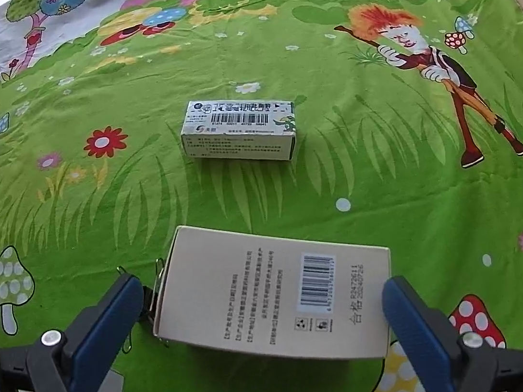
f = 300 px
### Is the width of the small white-and-green box at (x=240, y=129) larger than 2.1 centimeters? Return a boolean.
true

### For the small white-and-green box at (x=240, y=129) to reach the barcode, which vertical direction in the image does it need to move?
down

### hey, quick one: if someone slid the small white-and-green box at (x=240, y=129) over to the barcode, would it be getting closer to the camera or farther from it?
closer

